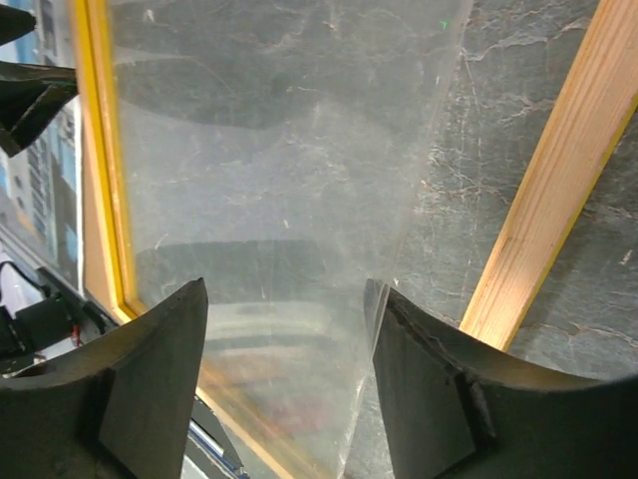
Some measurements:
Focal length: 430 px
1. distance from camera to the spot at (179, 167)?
300 mm
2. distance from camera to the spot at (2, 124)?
274 mm
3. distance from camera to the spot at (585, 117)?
143 mm
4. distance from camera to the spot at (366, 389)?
256 mm
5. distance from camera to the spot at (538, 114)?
152 mm
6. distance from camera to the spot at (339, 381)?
270 mm
